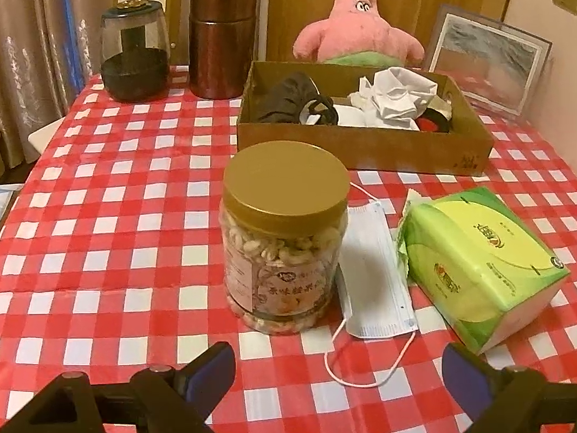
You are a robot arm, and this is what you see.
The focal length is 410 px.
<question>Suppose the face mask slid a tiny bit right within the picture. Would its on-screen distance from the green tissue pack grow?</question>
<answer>No.</answer>
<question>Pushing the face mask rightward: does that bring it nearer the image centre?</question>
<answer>No.</answer>
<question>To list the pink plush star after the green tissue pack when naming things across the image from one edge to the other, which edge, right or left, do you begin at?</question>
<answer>Right.</answer>
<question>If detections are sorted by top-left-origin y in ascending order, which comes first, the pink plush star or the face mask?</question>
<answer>The pink plush star.</answer>
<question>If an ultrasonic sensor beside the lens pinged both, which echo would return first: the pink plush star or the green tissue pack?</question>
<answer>The green tissue pack.</answer>
